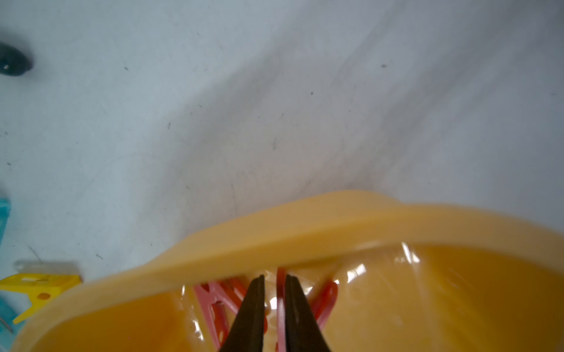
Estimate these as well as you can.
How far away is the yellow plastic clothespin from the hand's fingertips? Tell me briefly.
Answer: Looks like 15 centimeters.
